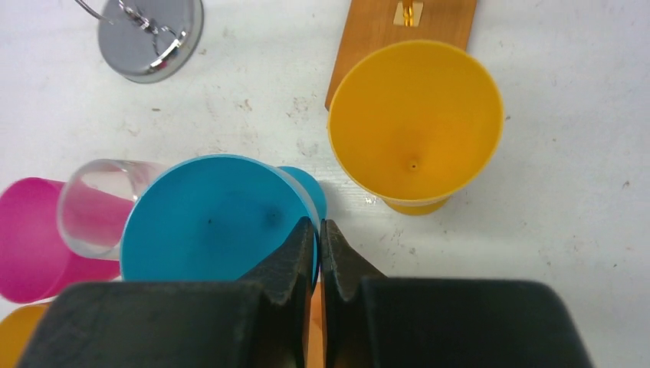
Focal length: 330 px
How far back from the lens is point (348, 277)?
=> 8.1 cm.
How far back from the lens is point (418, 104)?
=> 20.1 cm.
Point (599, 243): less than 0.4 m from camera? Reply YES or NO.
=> YES.
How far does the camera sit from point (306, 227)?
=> 12.7 cm.
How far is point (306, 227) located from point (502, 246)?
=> 23.6 cm.
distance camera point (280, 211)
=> 17.0 cm.
